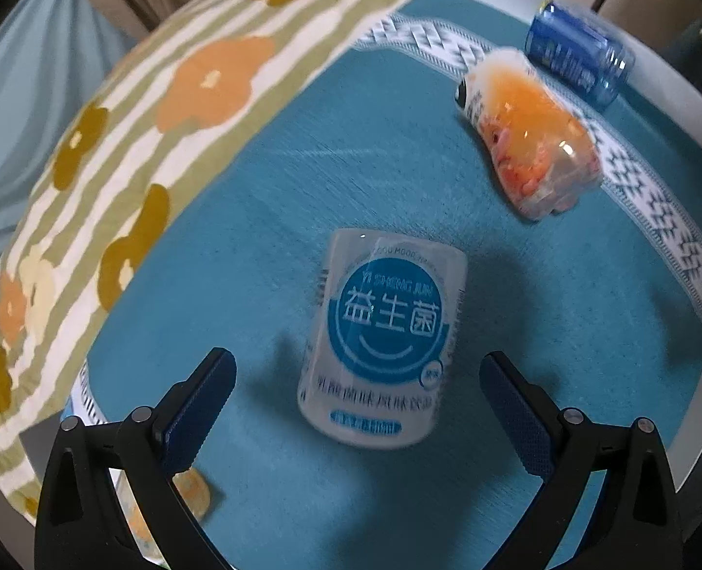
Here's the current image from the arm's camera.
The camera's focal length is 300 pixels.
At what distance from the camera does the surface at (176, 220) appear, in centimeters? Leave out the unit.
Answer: 19.4
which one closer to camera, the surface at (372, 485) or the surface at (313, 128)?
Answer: surface at (372, 485)
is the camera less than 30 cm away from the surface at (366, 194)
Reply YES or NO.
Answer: YES
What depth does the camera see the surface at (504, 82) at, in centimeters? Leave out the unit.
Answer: 10.8
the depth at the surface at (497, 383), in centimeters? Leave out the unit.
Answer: 9.4
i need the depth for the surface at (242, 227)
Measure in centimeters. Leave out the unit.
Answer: 17.8
